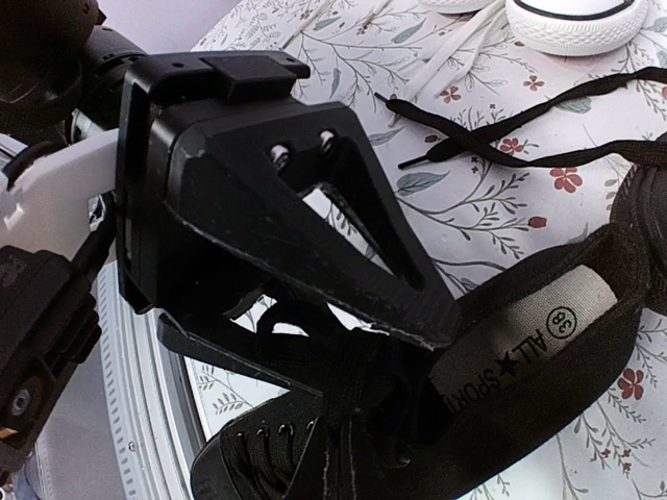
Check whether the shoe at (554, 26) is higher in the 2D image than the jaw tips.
yes
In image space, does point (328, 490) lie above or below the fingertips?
below
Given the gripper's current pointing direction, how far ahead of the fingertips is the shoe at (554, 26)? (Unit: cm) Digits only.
11.2
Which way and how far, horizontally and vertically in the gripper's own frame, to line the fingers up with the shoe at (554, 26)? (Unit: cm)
right 11.5; up 13.5
